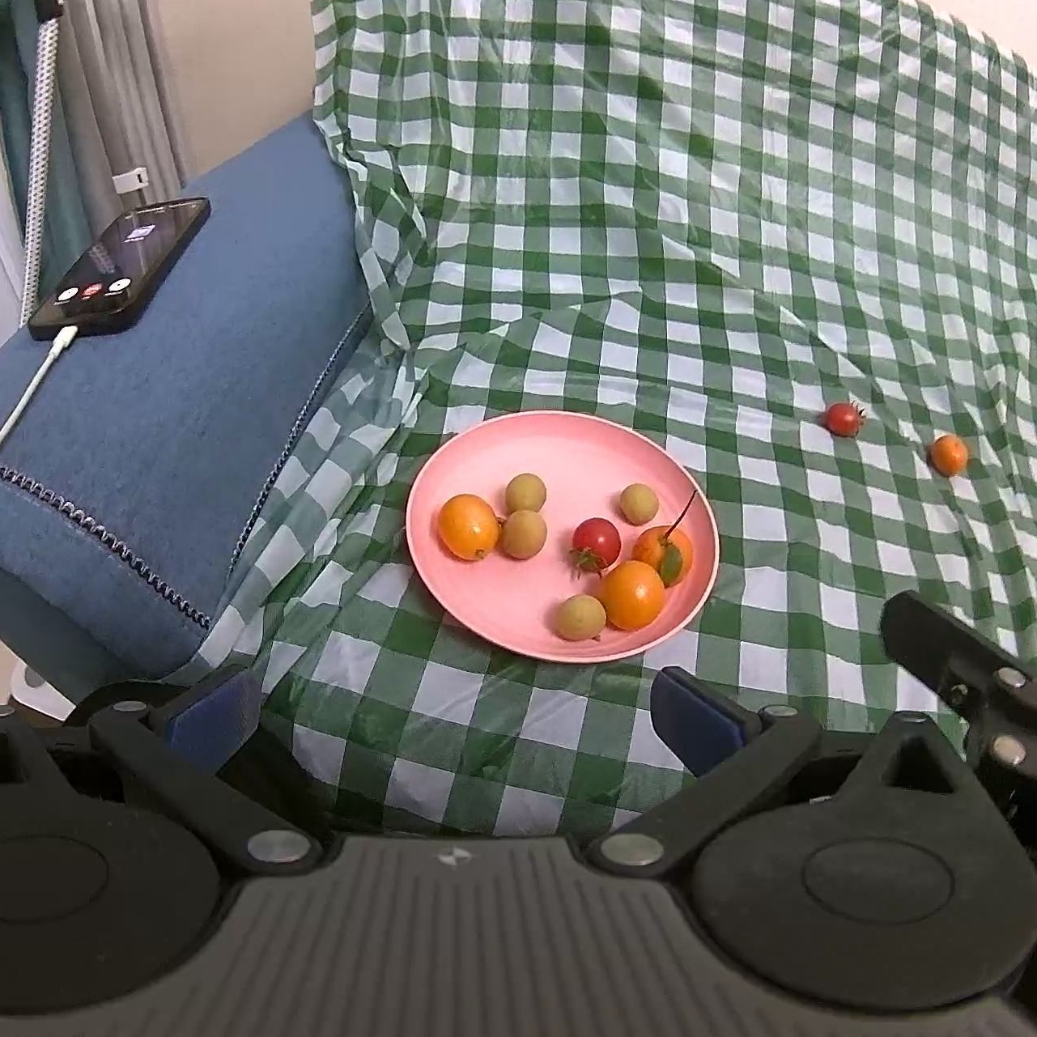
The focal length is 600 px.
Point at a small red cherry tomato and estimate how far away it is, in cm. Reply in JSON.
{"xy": [597, 541], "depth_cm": 34.9}
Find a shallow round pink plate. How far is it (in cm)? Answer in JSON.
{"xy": [584, 457], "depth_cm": 41.8}
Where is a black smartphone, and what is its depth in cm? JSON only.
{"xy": [112, 282], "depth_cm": 28.8}
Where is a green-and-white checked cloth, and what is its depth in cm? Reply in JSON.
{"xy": [701, 216], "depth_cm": 54.3}
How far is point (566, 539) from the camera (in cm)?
37.9
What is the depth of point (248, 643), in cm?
30.0
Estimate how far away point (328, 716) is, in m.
0.306
